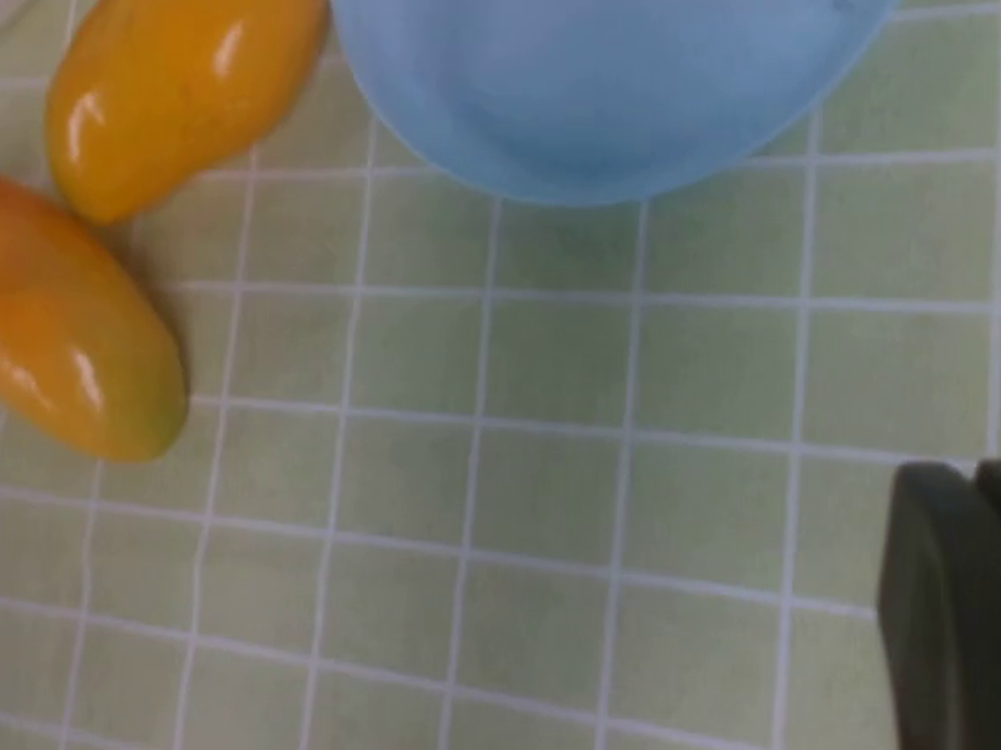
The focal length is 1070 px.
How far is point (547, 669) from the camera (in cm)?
31.1
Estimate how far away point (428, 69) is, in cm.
34.6
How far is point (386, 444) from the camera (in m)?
0.339
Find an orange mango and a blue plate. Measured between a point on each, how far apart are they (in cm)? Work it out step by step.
Orange mango: at (195, 52), depth ≈ 32.7 cm
Blue plate: at (568, 52), depth ≈ 33.1 cm
Offset in the image plane ≈ 11.3 cm
Depth offset = 33.1 - 32.7 = 0.4 cm
Distance = √(offset in the image plane² + depth offset²) = √(11.3² + 0.4²) = 11.3 cm
